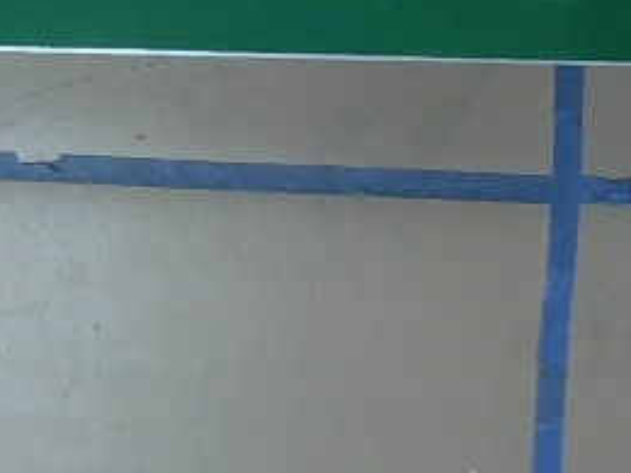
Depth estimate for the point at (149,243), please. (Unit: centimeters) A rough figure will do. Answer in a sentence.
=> The camera's distance to the point at (149,243) comes out to 40 cm.
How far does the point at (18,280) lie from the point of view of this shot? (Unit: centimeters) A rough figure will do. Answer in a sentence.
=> The point at (18,280) sits 40 cm from the camera.
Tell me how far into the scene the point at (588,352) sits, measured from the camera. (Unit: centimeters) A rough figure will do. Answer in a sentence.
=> The photo places the point at (588,352) at a depth of 40 cm.
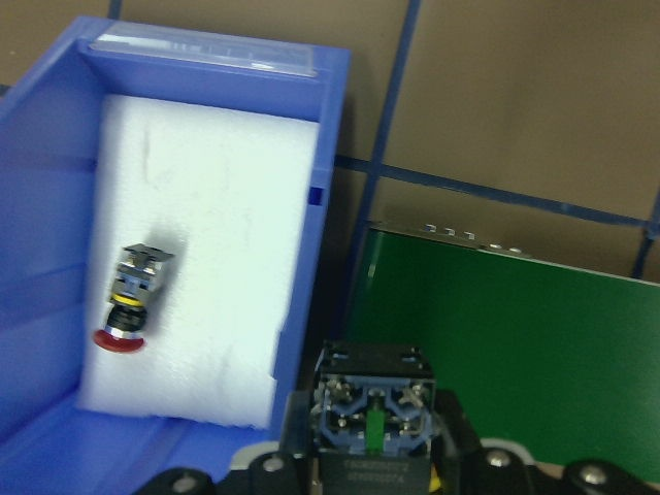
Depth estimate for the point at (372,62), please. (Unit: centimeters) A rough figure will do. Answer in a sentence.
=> The camera's distance to the point at (372,62) comes out to 39 cm.
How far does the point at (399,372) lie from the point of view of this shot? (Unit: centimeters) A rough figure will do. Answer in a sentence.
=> The point at (399,372) sits 14 cm from the camera.
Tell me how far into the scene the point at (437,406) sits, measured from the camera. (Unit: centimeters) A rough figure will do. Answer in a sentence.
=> The photo places the point at (437,406) at a depth of 14 cm.
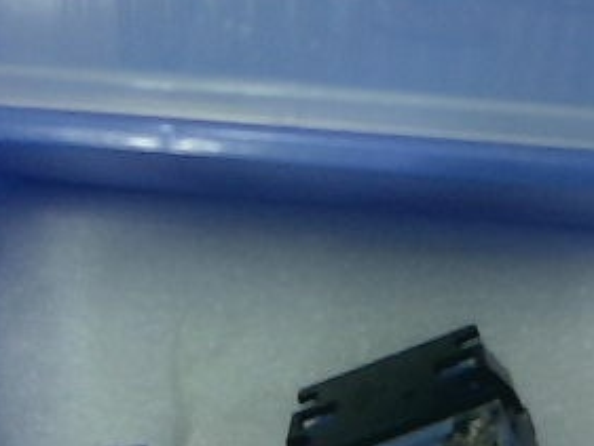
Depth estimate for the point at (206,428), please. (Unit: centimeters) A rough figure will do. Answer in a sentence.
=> The camera's distance to the point at (206,428) comes out to 17 cm.
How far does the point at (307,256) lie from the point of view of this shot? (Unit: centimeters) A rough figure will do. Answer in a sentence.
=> The point at (307,256) sits 17 cm from the camera.
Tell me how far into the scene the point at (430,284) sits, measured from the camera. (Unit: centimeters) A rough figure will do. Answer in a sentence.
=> The photo places the point at (430,284) at a depth of 17 cm.
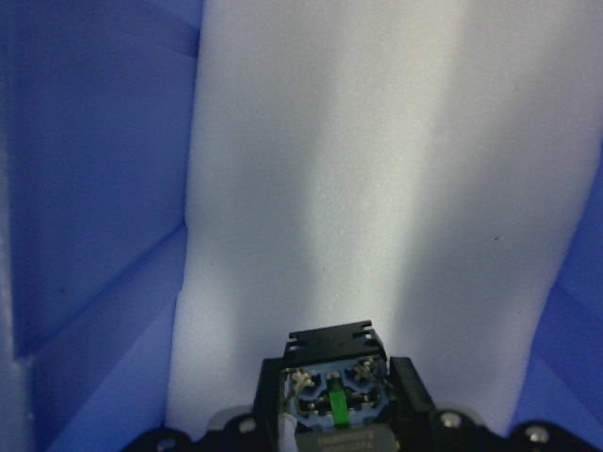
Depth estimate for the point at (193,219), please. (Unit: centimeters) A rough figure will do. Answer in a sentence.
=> The camera's distance to the point at (193,219) comes out to 21 cm.
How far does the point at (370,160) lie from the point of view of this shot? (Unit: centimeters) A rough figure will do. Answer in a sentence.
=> The point at (370,160) sits 20 cm from the camera.
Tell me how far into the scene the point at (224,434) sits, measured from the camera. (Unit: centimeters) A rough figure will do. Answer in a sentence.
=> The photo places the point at (224,434) at a depth of 11 cm.
